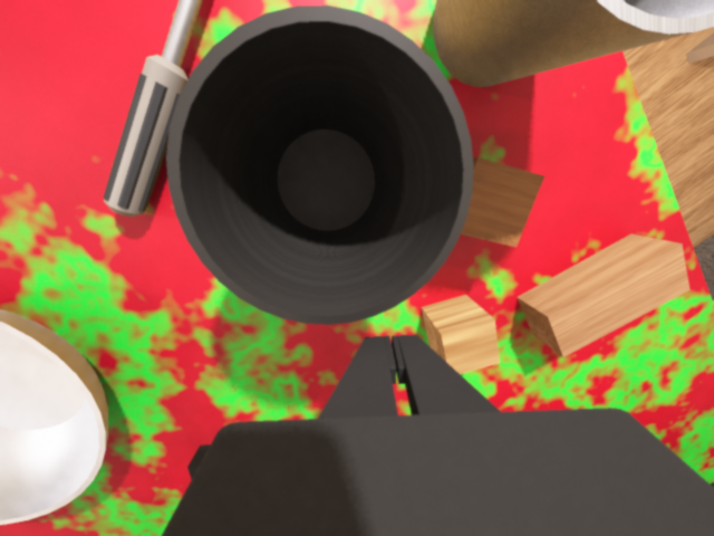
Please identify which of the point at [145, 206] and the point at [501, 286] is nearest the camera. Answer: Pretty sure it's the point at [145, 206].
Please identify which of the screwdriver at pixel [151, 120] and the block at pixel [462, 334] is nearest the camera. Answer: Pretty sure it's the screwdriver.
Please identify which of the cup at pixel [319, 164] and the point at [480, 287] is nearest the camera. Answer: Pretty sure it's the cup at pixel [319, 164].
Please identify which of the point at [287, 247] and the point at [588, 105] is nearest the camera. Answer: Pretty sure it's the point at [287, 247].
What distance is the point at [675, 7] from the camera at? Give it in mm. Answer: It's about 86 mm away.
Tell me the distance from the camera to the point at [358, 239]. Give it in mm. Answer: I'd estimate 140 mm.
distance from the cup at pixel [319, 164] to the point at [287, 247]? Give it in mm. Answer: They're about 53 mm apart.
